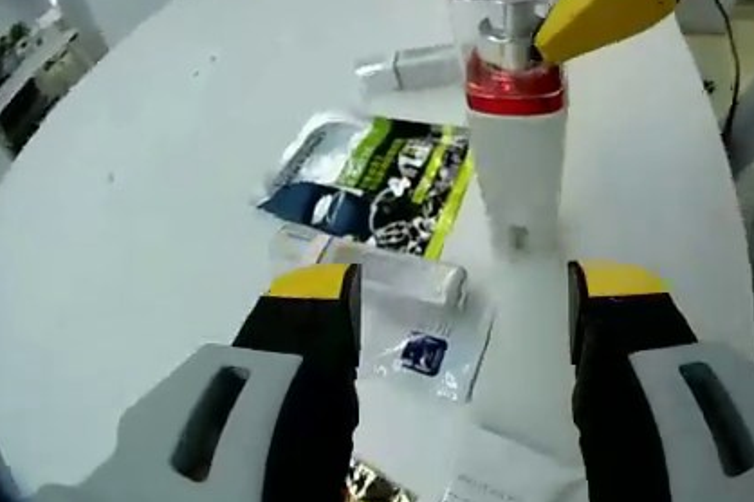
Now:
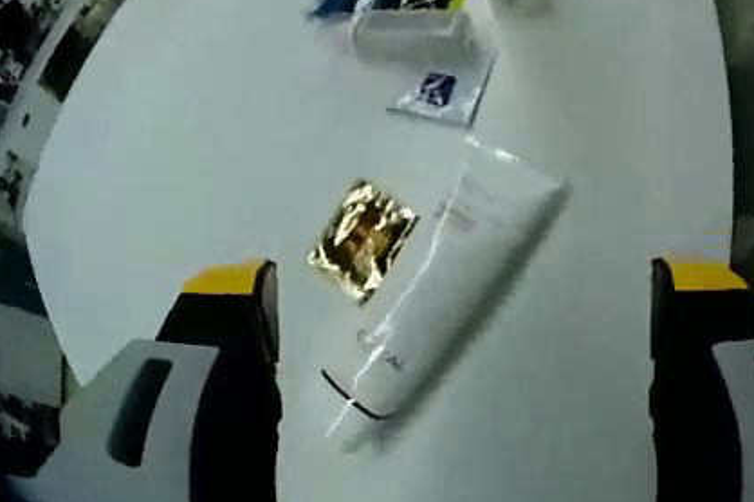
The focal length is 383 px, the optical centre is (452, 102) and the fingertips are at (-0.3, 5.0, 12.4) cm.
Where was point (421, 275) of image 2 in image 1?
out of view
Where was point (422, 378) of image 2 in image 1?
out of view
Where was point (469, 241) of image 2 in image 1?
out of view
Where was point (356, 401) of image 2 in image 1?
out of view
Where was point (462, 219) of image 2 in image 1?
out of view
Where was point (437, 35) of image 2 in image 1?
[427, 301]
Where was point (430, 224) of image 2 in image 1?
out of view
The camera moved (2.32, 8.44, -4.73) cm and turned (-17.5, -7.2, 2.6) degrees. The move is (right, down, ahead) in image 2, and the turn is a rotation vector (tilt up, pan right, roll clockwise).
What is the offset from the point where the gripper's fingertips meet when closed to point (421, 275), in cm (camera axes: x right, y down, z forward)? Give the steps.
Same point in image 1: out of view, so can't triangulate
Depth by eye ≈ 17.3 cm
Right of the camera ≈ -1.5 cm
Down from the camera ≈ 8.4 cm
Offset = (right, down, depth) − fingertips = (-1.5, 8.4, 17.3) − (-0.3, 5.0, 12.4) = (-1.2, 3.4, 4.9) cm
Between the fingers? no
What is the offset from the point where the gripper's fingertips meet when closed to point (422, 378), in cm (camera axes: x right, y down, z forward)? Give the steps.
Same point in image 1: out of view, so can't triangulate
Depth by eye ≈ 15.3 cm
Right of the camera ≈ -1.5 cm
Down from the camera ≈ 13.6 cm
Offset = (right, down, depth) − fingertips = (-1.5, 13.6, 15.3) − (-0.3, 5.0, 12.4) = (-1.2, 8.6, 2.9) cm
Between the fingers? no
